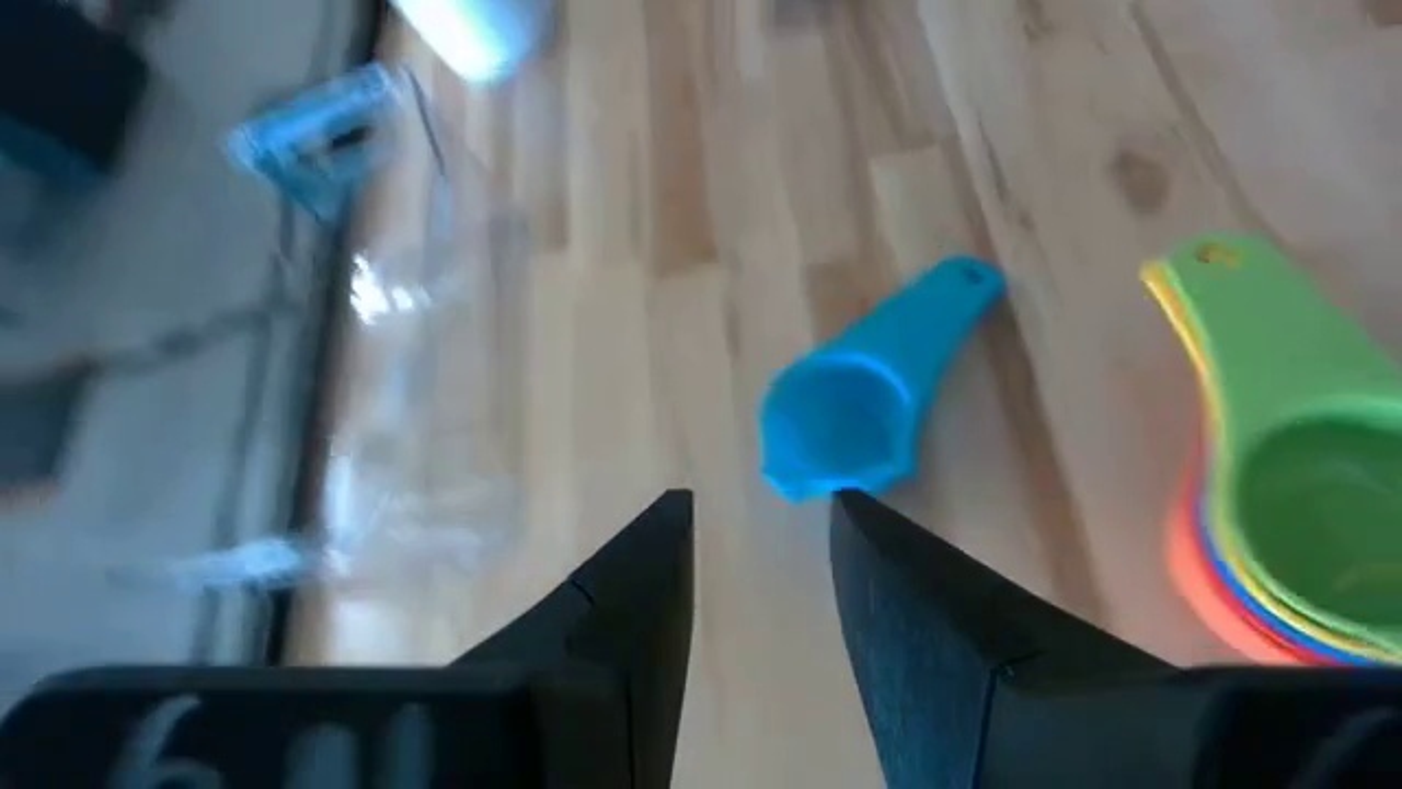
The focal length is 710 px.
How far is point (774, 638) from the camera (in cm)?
29.6
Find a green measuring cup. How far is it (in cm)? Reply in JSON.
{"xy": [1302, 375], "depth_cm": 20.1}
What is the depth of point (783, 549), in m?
0.308
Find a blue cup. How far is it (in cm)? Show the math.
Pixel: (848, 397)
Edge pixels: (849, 327), (921, 429)
Span in the image = √((921 − 849)² + (429 − 327)²) = 125 px
Actual span ≈ 5.2 cm
Distance = focal length × actual span ÷ span in the image = 710 × 5.2 ÷ 125 = 29.5 cm
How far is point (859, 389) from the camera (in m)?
0.288
